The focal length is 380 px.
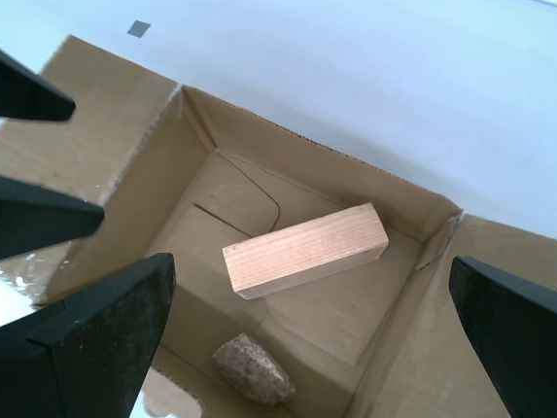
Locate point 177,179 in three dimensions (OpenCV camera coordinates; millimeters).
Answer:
(-96, -28, 359)

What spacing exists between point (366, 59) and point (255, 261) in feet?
0.895

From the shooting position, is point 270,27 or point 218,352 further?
point 270,27

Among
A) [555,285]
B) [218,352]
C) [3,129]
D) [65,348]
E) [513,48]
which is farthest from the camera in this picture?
[513,48]

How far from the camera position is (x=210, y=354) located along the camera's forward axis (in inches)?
13.05

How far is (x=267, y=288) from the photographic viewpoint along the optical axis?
1.015 ft

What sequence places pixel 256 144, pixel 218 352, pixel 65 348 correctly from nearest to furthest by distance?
pixel 65 348 < pixel 218 352 < pixel 256 144

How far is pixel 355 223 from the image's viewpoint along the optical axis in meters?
0.293

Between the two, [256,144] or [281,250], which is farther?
[256,144]

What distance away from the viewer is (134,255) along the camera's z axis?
13.84 inches

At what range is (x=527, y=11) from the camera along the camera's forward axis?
416 millimetres

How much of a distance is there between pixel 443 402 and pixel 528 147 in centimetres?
29.4

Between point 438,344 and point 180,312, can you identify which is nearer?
point 438,344

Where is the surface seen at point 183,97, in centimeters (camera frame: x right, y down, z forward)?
(-7.9, -9.2, 31.1)

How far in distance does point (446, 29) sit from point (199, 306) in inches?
15.84

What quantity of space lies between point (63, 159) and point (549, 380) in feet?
0.958

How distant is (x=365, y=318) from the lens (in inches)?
12.86

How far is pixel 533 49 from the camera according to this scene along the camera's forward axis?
400 mm

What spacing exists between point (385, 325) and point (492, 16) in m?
0.368

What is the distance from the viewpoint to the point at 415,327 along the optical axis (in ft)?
0.747

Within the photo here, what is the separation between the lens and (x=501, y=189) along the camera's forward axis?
1.166ft

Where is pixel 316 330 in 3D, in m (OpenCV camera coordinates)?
(0.033, 0.105, 0.328)

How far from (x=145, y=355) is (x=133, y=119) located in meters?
0.238
